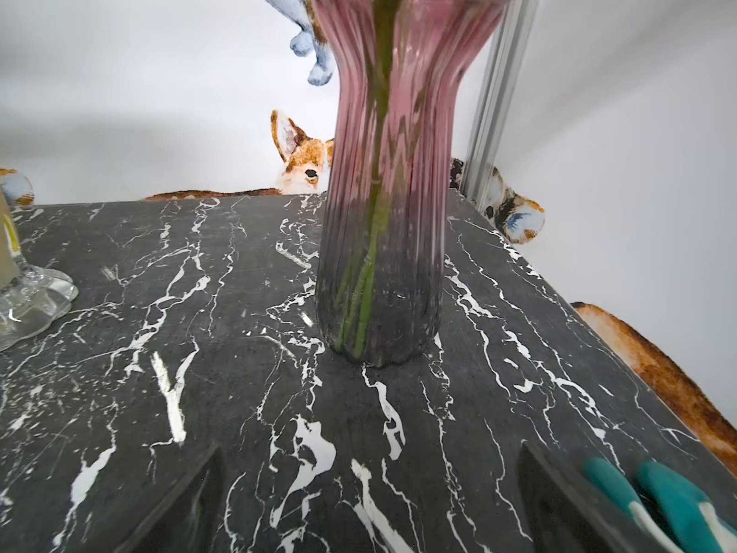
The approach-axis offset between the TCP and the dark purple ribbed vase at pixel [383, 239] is 0.110 meters.
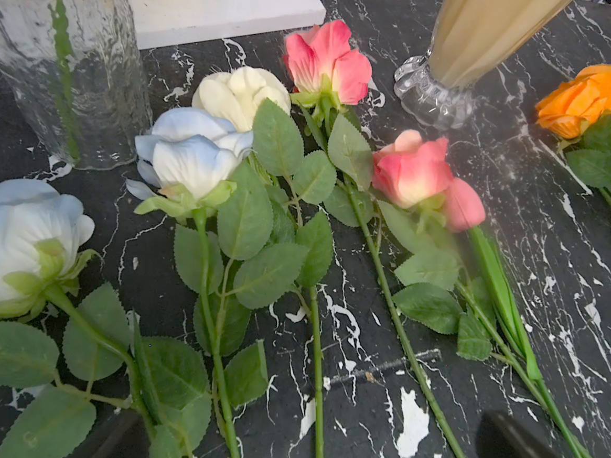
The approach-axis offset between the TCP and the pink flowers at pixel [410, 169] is 0.205 meters.
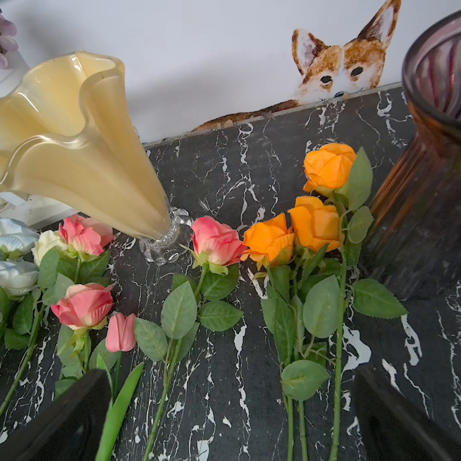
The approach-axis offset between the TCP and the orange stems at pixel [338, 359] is 0.112 meters.
